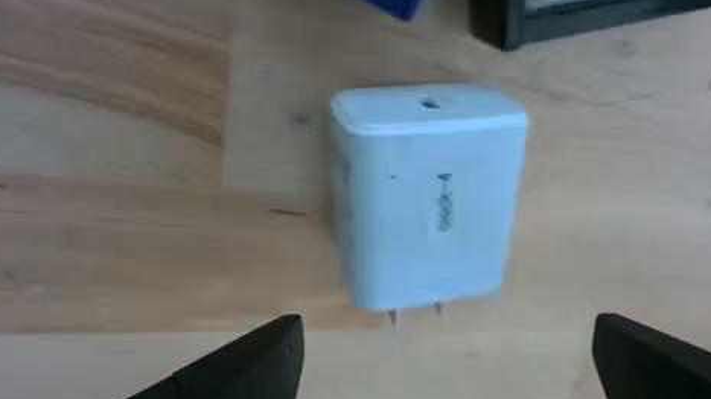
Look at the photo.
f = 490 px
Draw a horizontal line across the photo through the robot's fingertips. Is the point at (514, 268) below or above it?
above
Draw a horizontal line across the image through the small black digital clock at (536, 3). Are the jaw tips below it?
yes
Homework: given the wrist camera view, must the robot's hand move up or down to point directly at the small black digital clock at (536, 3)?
up
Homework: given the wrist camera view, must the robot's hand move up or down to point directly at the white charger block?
up
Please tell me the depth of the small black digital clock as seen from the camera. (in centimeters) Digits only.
9.6
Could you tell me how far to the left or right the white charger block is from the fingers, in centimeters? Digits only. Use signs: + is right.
-0.6
